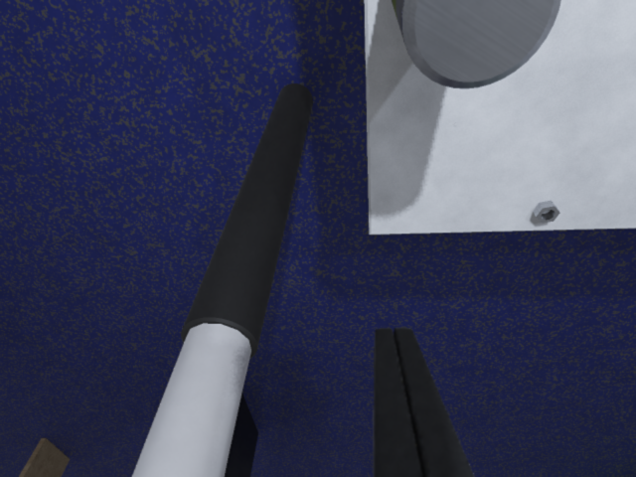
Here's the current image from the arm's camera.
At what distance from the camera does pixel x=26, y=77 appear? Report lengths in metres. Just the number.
1.05
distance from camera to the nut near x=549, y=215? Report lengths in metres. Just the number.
0.34
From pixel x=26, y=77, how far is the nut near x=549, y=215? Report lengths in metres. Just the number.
1.25
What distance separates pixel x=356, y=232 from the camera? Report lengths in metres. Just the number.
1.30
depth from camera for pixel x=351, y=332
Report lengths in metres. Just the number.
1.63
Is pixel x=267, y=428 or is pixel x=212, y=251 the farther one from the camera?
pixel x=267, y=428
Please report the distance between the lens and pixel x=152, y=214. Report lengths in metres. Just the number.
1.31
